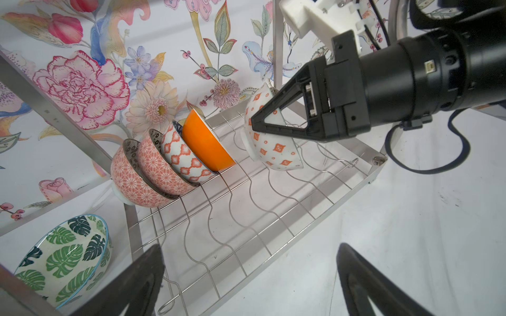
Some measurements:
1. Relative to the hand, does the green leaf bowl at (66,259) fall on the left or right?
Looks like left.
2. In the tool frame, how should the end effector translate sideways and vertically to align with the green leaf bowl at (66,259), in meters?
Move 0.295 m to the left and 0.182 m down.
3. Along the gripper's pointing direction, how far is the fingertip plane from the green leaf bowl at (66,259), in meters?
Looks like 0.120 m.
